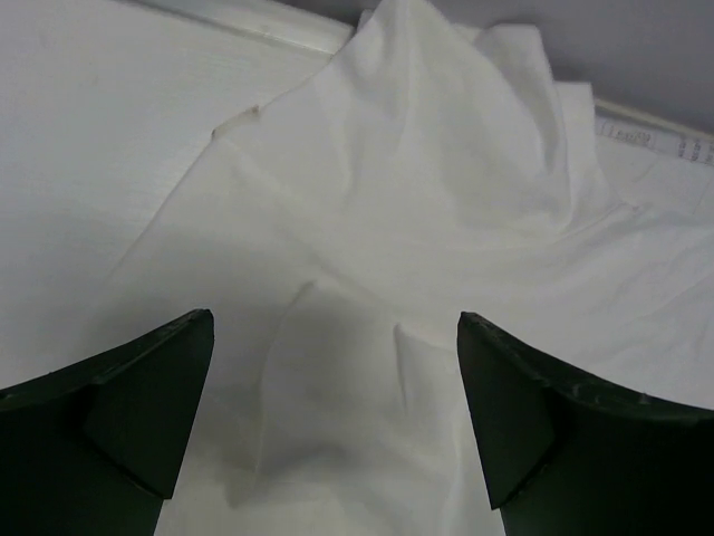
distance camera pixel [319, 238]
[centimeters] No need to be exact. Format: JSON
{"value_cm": 22}
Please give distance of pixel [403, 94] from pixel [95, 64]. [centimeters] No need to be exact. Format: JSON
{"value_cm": 15}
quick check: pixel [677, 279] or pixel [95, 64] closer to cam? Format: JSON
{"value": "pixel [95, 64]"}
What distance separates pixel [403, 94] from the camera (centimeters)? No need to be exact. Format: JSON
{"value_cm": 23}
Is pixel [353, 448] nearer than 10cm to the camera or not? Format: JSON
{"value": false}
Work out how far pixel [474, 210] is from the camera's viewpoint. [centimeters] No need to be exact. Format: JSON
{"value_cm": 24}
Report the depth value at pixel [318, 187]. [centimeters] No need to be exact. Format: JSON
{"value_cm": 22}
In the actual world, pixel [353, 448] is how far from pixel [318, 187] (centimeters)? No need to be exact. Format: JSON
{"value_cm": 14}
